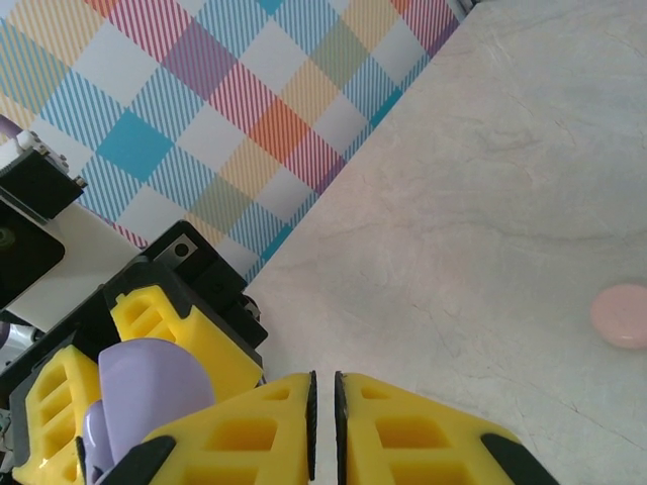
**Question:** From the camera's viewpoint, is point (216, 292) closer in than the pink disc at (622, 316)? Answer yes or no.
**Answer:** yes

